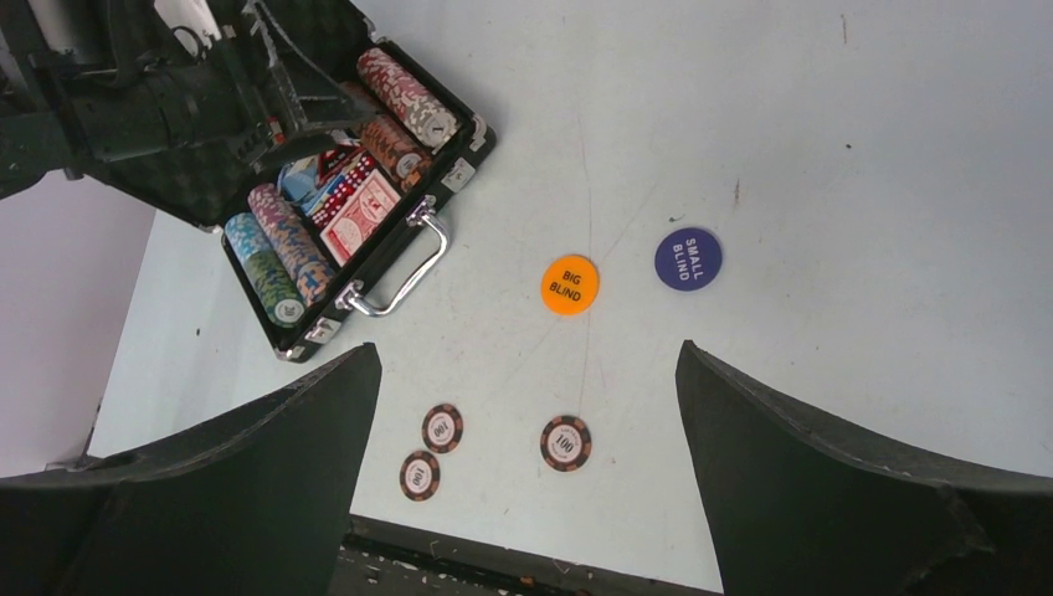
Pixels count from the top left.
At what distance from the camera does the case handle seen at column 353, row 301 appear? 19.6 inches
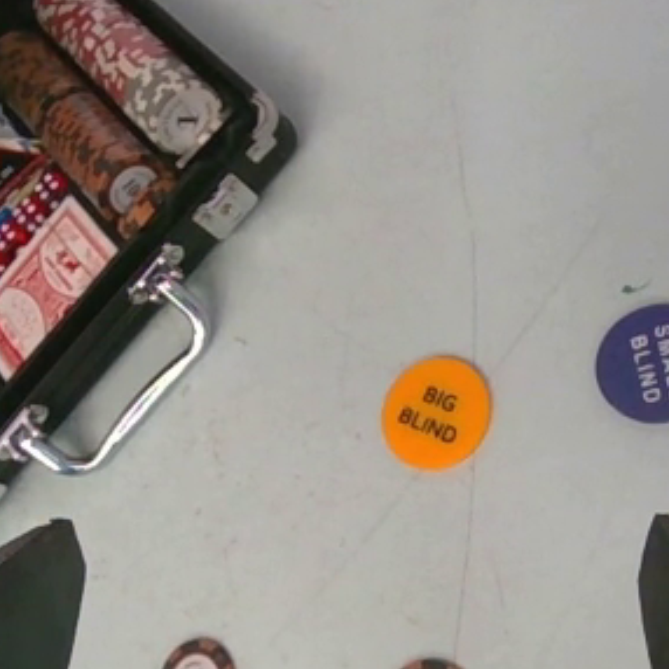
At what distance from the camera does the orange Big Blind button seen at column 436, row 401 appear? 16.9 inches
